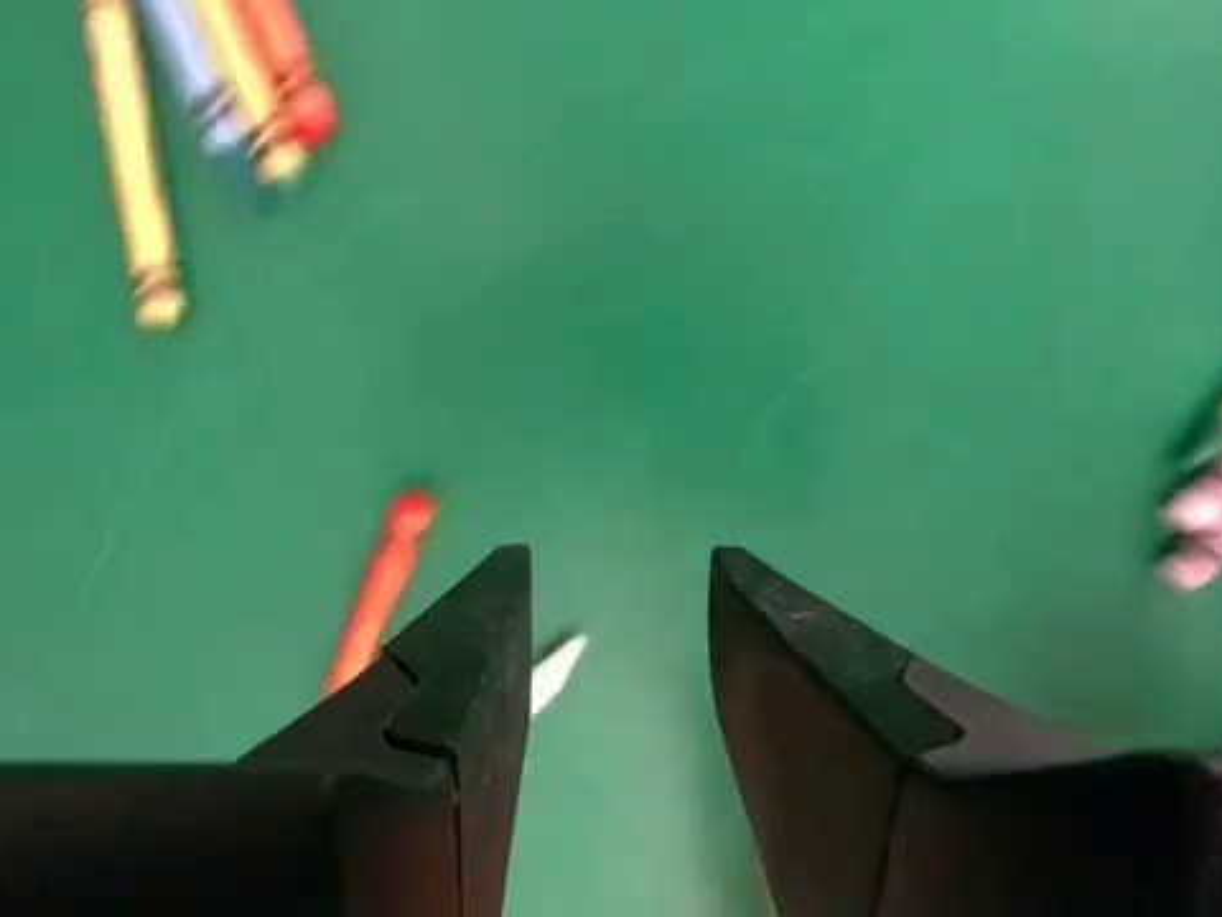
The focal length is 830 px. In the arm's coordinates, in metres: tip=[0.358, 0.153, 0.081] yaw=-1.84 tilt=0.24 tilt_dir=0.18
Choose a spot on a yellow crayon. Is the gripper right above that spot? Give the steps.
Yellow crayon: at (131, 131)
Going straight down, the gripper lands at: (641, 482)
Gap right in the image ≈ -0.108 m
Gap up in the image ≈ 0.076 m
Image right, in the arm's axes = (cos(yaw), sin(yaw)) = (cos(-1.84), sin(-1.84)) = (-0.266, -0.964)
Image up, in the arm's axes = (-sin(yaw), cos(yaw)) = (0.964, -0.266)
Move = gap right * image right + gap up * image up = -0.108 * (-0.266, -0.964) + 0.076 * (0.964, -0.266) = (0.102, 0.084) m
Target = tip + move = (0.358, 0.153) + (0.102, 0.084) = (0.460, 0.237) m
Distance to move = sqrt(0.102^2 + 0.084^2) = 0.132 m
Lined up (within 0.02 m)? 0.132 >= 0.02, so no
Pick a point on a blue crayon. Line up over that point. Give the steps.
Blue crayon: at (182, 39)
Going straight down, the gripper lands at: (641, 482)
Gap right in the image ≈ -0.096 m
Gap up in the image ≈ 0.095 m
Image right, in the arm's axes = (cos(yaw), sin(yaw)) = (cos(-1.84), sin(-1.84)) = (-0.266, -0.964)
Image up, in the arm's axes = (-sin(yaw), cos(yaw)) = (0.964, -0.266)
Move = gap right * image right + gap up * image up = -0.096 * (-0.266, -0.964) + 0.095 * (0.964, -0.266) = (0.117, 0.067) m
Target = tip + move = (0.358, 0.153) + (0.117, 0.067) = (0.475, 0.220) m
Distance to move = sqrt(0.117^2 + 0.067^2) = 0.135 m
Lined up before the move (within 0.02 m)? 0.135 >= 0.02, so no
